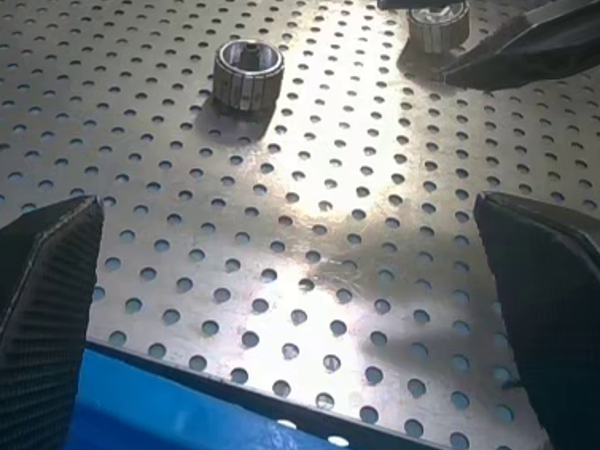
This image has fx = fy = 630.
> Not the length, the width: how wide is the small ridged silvery metal roller located at x=247, y=67? Give it in cm.
3.4cm
> How far is the small ridged silvery metal roller located at x=247, y=67 from where the picture was taken? Give it in cm.
32.2cm
